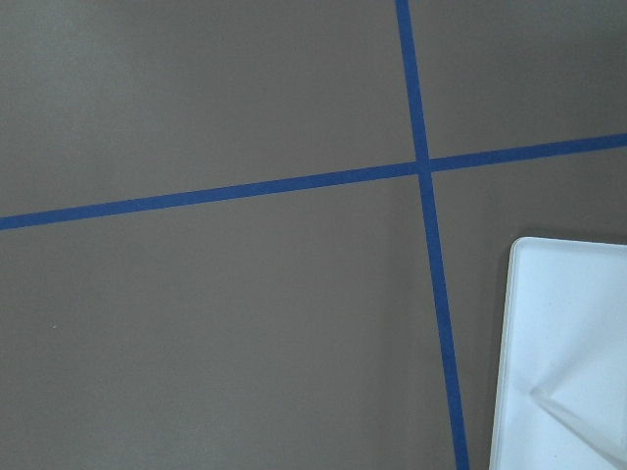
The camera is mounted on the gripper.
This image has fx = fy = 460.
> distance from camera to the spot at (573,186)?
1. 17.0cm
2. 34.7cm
2.
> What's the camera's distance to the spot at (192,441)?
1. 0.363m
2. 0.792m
1.
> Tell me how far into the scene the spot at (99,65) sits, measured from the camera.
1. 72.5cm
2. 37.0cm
2.
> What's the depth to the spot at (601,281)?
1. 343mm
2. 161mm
1.
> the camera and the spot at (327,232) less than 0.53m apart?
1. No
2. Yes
2.
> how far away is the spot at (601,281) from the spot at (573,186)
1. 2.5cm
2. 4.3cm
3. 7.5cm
3.
